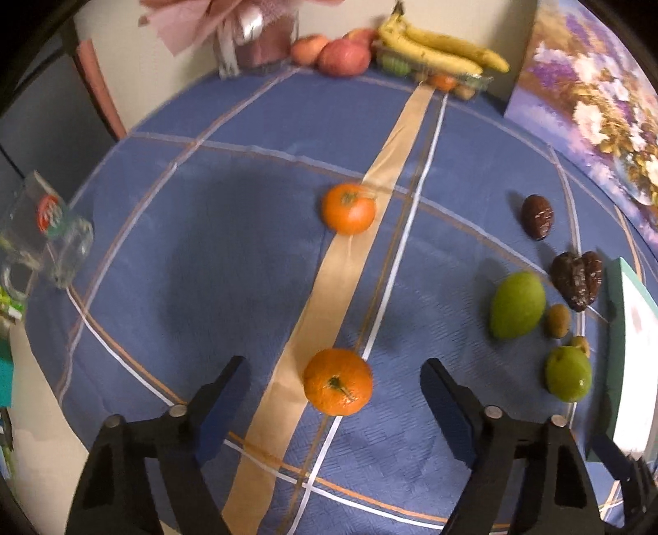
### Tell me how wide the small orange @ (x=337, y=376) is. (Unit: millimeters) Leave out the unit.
34

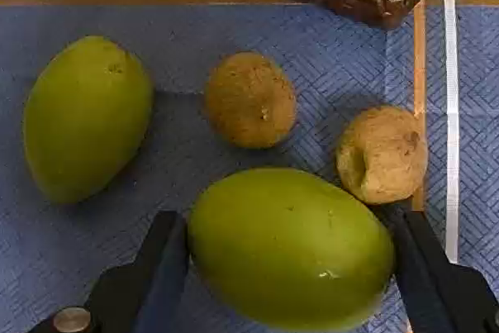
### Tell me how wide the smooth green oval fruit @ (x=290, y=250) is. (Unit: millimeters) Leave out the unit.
48

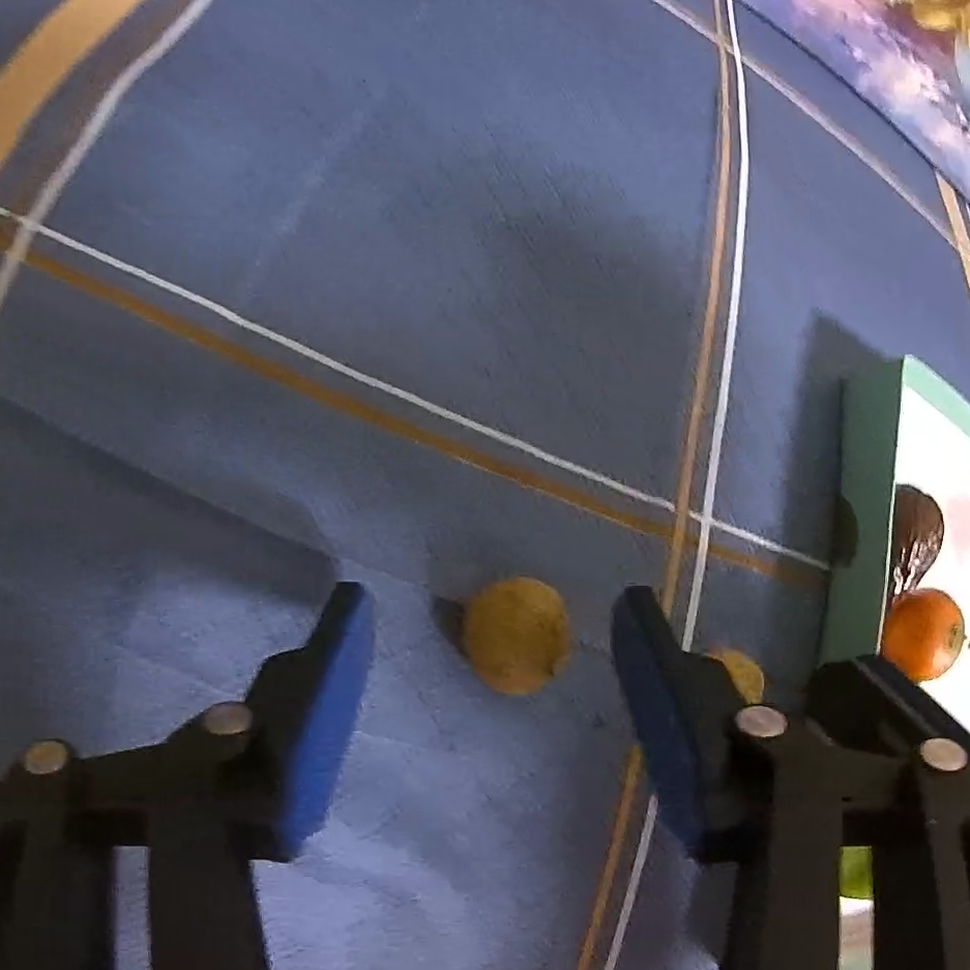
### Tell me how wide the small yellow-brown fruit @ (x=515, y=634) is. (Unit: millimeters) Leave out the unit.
23

